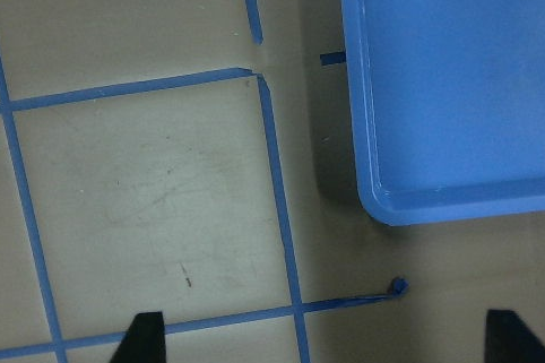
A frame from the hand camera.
Say whether the tray seen at 495,27 is left of the gripper. Write 1 for yes and 0 for no. 0
What's the distance to the tray seen at 495,27 from the camera position? 0.488 metres
